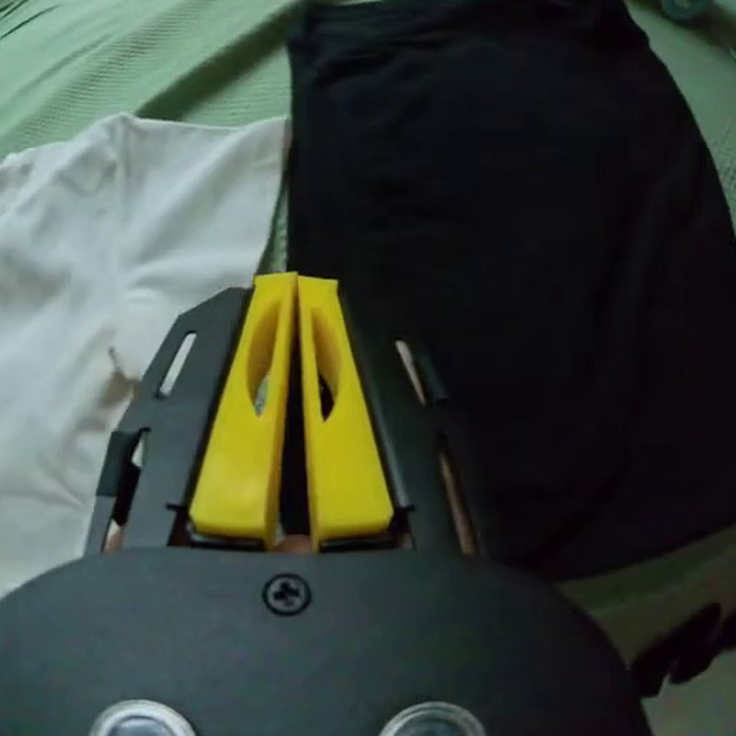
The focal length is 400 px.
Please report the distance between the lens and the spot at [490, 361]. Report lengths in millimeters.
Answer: 205mm
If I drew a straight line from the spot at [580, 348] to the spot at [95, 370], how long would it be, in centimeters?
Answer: 29.5cm
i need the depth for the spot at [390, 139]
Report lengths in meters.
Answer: 0.229m
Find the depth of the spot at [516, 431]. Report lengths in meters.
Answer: 0.198m
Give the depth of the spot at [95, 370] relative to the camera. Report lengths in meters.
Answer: 0.224m
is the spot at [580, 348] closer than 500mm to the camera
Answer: Yes
